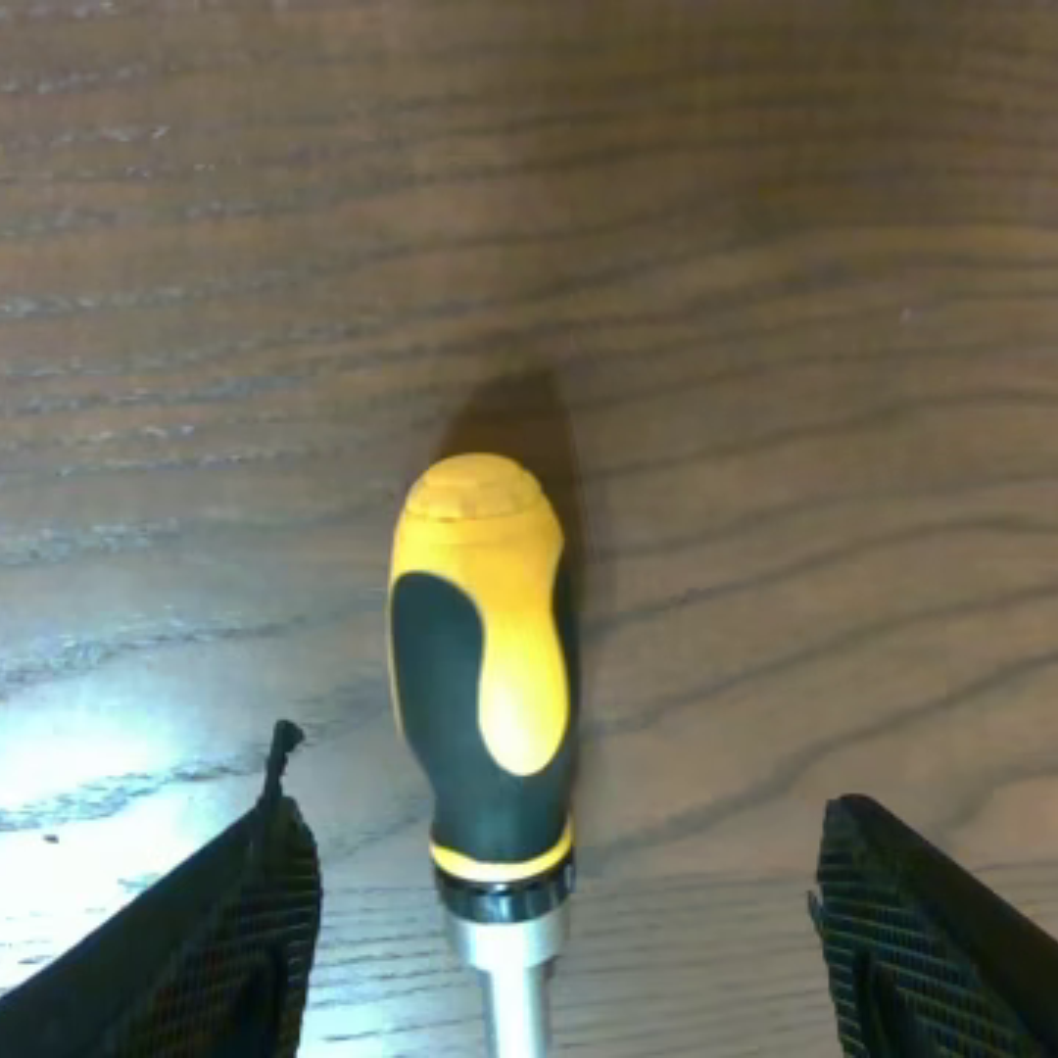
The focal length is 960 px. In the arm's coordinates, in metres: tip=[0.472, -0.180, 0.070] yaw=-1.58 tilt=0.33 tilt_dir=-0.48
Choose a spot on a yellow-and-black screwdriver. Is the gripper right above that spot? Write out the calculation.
Yellow-and-black screwdriver: pixel (483, 630)
Going straight down, the gripper lands at: (512, 716)
Gap right in the image ≈ -0.004 m
Gap up in the image ≈ 0.013 m
Image right, in the arm's axes = (cos(yaw), sin(yaw)) = (cos(-1.58), sin(-1.58)) = (-0.009, -1.000)
Image up, in the arm's axes = (-sin(yaw), cos(yaw)) = (1.000, -0.009)
Move = gap right × image right + gap up × image up = -0.004 × (-0.009, -1.000) + 0.013 × (1.000, -0.009) = (0.013, 0.004) m
Target = tip + move = (0.472, -0.180) + (0.013, 0.004) = (0.485, -0.176) m
Distance to move = √(0.013² + 0.004²) = 0.014 m
Lined up (within 0.02 m)? 0.014 < 0.02, so yes
